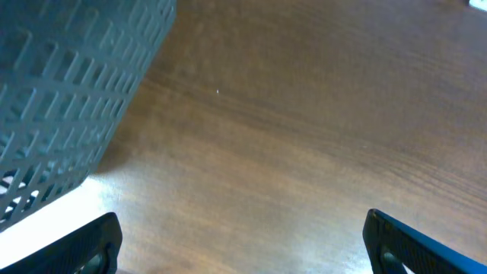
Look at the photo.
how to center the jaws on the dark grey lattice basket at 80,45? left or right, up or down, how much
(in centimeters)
left by 13.4, up by 5.2
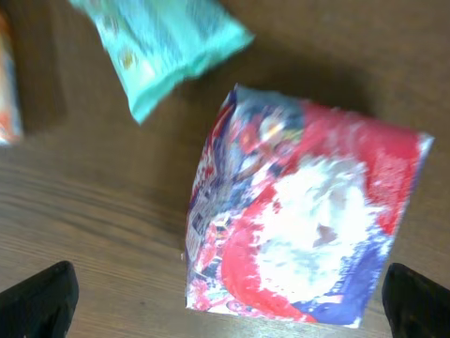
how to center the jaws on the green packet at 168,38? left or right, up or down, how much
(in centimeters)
left by 2.9, up by 6.7
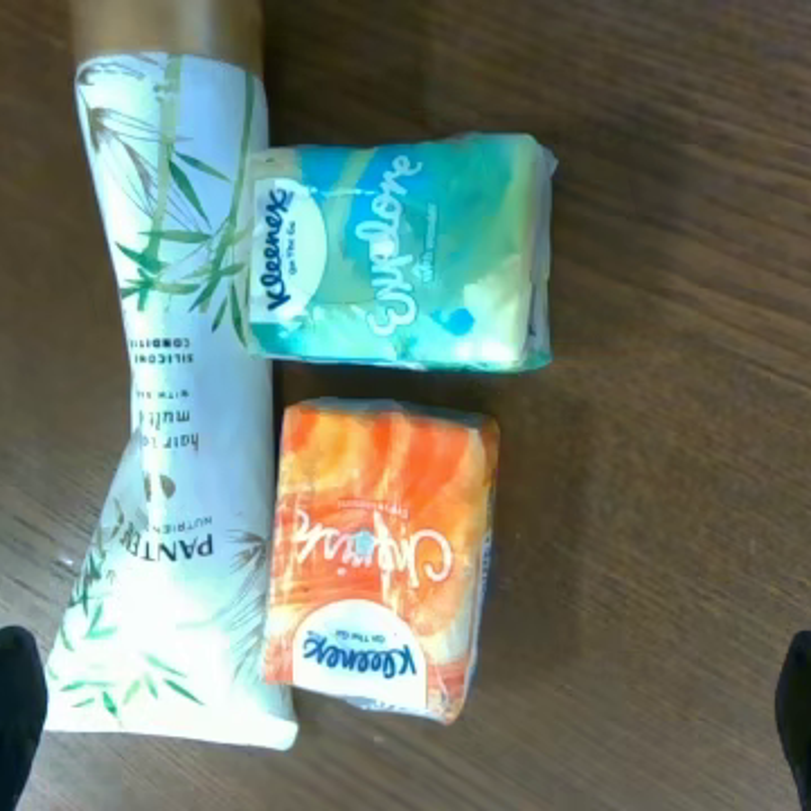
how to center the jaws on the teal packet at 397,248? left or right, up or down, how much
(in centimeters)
left by 0.2, up by 3.3
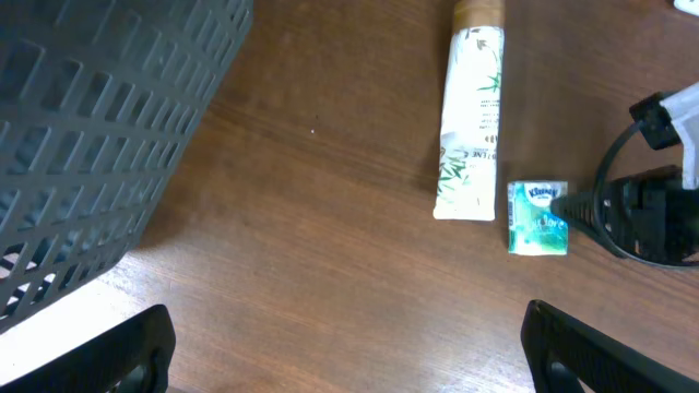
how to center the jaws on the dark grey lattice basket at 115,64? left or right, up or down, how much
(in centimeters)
left by 13.3, up by 5.2
